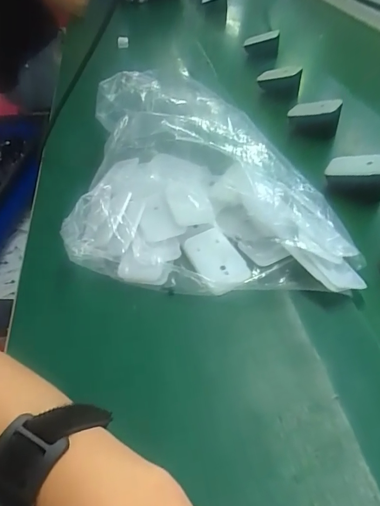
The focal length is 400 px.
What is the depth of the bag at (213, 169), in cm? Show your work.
Edge pixels: (61, 236), (350, 236)
Physical span ≈ 29.9 cm
Span in the image = 350 − 61 = 289 px
Distance = focal length × physical span / span in the image = 400 × 29.9 / 289 = 41.4 cm
